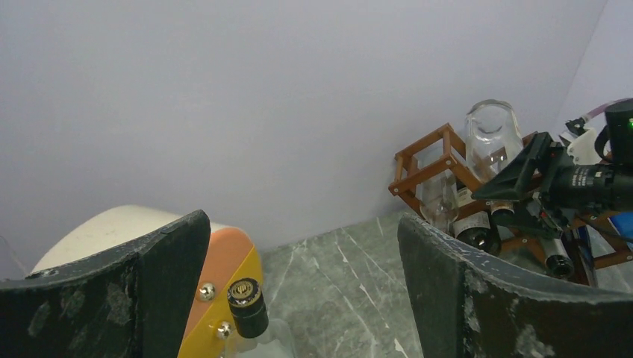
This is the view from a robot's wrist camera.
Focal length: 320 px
Work out which of the spot at (613, 181) and the spot at (488, 260) is closer to the camera.
Answer: The spot at (488, 260) is closer.
How far off is the spot at (339, 134) from whoever took this picture?
Answer: Maybe 24.4 inches.
I'd like the distance from the camera to the spot at (199, 226).
Answer: The depth is 5.4 inches.
what is distance of the spot at (28, 268) to the camera
Answer: Somewhere near 21.0 inches.
How far does the spot at (339, 134) sit from the spot at (613, 181)?
Answer: About 15.8 inches apart.
What's the distance to the spot at (74, 113) from the camera position?
Answer: Roughly 17.7 inches from the viewpoint.
I want to know how far the spot at (513, 177) is from the camera.
Answer: Estimated at 17.0 inches.
